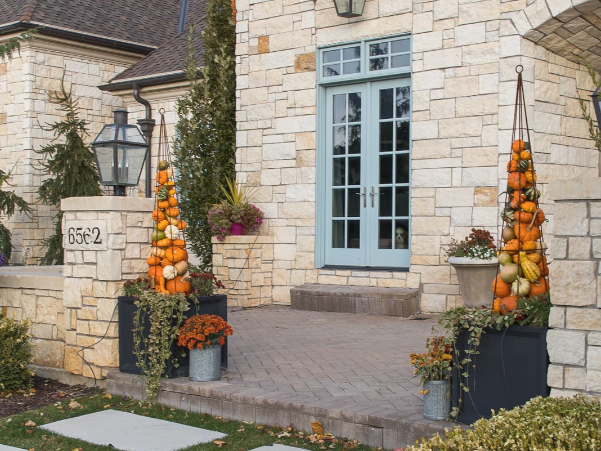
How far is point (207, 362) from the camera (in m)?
5.734
